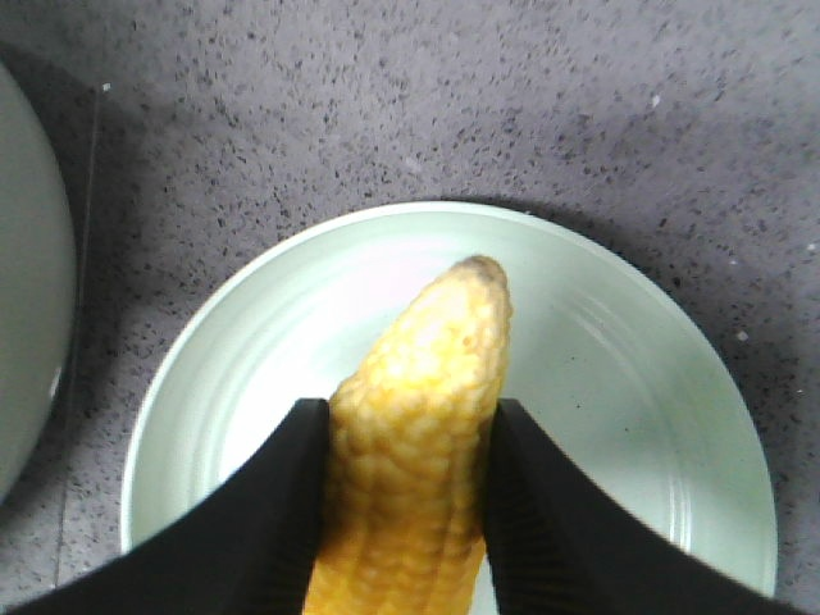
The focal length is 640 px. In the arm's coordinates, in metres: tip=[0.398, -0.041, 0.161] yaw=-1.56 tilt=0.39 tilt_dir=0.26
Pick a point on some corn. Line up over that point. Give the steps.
Corn: pixel (402, 543)
Spot straight below the gripper: (410, 449)
Error right in the image ≈ 0.000 m
Error up in the image ≈ -0.013 m
Image right, in the arm's axes = (cos(yaw), sin(yaw)) = (cos(-1.56), sin(-1.56)) = (0.011, -1.000)
Image up, in the arm's axes = (-sin(yaw), cos(yaw)) = (1.000, 0.011)
Move = error right × image right + error up × image up = 0.000 × (0.011, -1.000) + (-0.013) × (1.000, 0.011) = (-0.013, 0.000) m
Target = tip + move = (0.398, -0.041) + (-0.013, 0.000) = (0.385, -0.041) m
Distance to move = √((-0.013)² + 0.000²) = 0.013 m
Already lined up (within 0.02 m)? 0.013 < 0.02, so yes
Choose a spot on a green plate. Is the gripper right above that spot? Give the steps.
Green plate: pixel (613, 370)
Spot straight below the gripper: (410, 449)
Error right in the image ≈ 0.054 m
Error up in the image ≈ 0.007 m
Image right, in the arm's axes = (cos(yaw), sin(yaw)) = (cos(-1.56), sin(-1.56)) = (0.011, -1.000)
Image up, in the arm's axes = (-sin(yaw), cos(yaw)) = (1.000, 0.011)
Move = error right × image right + error up × image up = 0.054 × (0.011, -1.000) + 0.007 × (1.000, 0.011) = (0.008, -0.054) m
Target = tip + move = (0.398, -0.041) + (0.008, -0.054) = (0.406, -0.095) m
Distance to move = √(0.008² + (-0.054)²) = 0.055 m
Lined up (within 0.02 m)? 0.055 ≥ 0.02, so no
